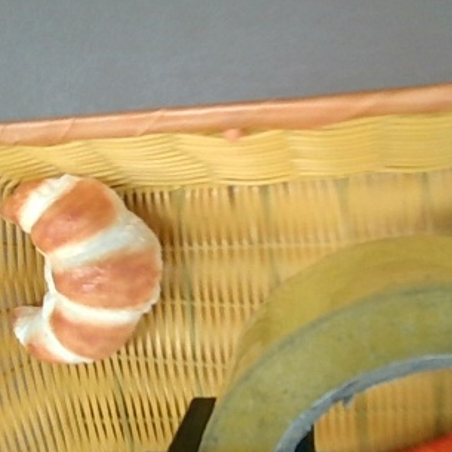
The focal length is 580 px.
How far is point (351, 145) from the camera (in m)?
0.265
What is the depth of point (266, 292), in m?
0.316
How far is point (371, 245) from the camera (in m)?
0.153
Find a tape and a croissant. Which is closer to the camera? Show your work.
Tape: pixel (442, 319), depth ≈ 11.5 cm
Croissant: pixel (85, 268), depth ≈ 27.1 cm
Depths: 11.5 < 27.1
Closer to the camera: tape
